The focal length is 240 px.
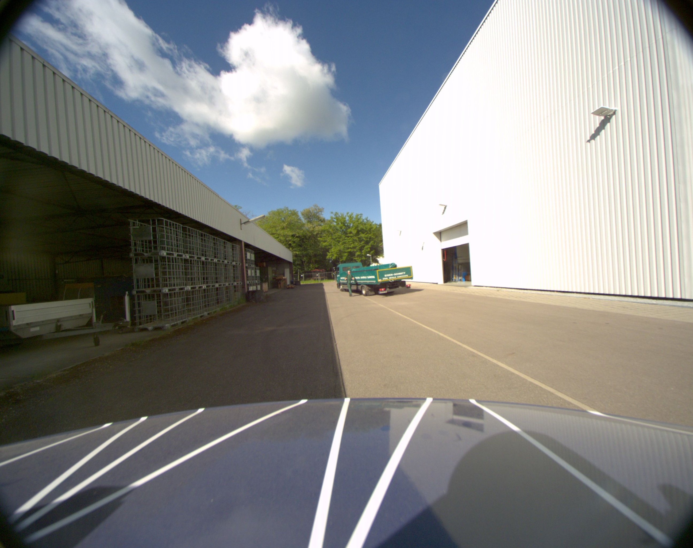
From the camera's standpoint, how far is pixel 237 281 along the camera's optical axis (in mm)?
14861

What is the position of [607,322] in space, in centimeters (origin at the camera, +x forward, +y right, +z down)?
(600, 639, 111)

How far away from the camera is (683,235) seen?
20.8 ft

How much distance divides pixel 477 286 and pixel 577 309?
7.64 meters

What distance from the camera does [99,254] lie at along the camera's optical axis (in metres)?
20.2

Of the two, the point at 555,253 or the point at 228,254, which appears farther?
the point at 228,254

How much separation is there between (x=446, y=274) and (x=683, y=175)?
1843 centimetres

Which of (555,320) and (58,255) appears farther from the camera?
(58,255)

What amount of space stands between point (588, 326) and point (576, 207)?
5.55 m

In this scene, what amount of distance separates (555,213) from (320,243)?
55.0 metres

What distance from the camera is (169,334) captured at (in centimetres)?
739

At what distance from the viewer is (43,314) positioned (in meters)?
5.55

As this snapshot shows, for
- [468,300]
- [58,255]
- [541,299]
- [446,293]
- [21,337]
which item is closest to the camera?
[21,337]

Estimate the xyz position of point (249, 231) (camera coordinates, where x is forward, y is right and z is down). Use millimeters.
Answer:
(16883, -6798, -3108)

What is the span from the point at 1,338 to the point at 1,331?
149 mm

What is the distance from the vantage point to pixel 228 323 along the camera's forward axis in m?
9.28

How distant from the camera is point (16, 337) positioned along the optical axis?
507 centimetres

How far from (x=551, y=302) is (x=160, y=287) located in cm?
1405

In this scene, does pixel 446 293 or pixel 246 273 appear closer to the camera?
pixel 446 293

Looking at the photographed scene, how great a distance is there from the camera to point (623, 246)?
7.66 metres

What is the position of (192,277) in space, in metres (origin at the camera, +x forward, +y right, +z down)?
(9.67, -6.18, 0.02)

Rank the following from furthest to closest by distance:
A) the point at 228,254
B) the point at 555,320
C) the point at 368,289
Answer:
the point at 368,289
the point at 228,254
the point at 555,320

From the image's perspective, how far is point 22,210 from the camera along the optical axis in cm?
993
